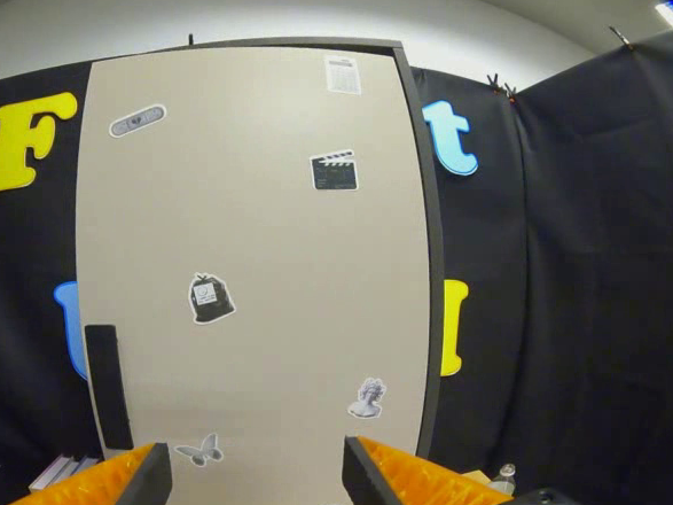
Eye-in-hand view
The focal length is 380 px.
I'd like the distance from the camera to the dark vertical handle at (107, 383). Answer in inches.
I'd say 9.8 in.

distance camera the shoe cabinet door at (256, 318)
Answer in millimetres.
It's about 296 mm away.

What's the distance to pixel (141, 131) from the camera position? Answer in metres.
It's about 0.288 m away.

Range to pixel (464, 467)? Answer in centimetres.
About 101.4 cm.

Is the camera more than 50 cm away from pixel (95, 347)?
No.

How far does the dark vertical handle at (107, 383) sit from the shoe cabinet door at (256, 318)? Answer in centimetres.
I'd say 14.4 cm.

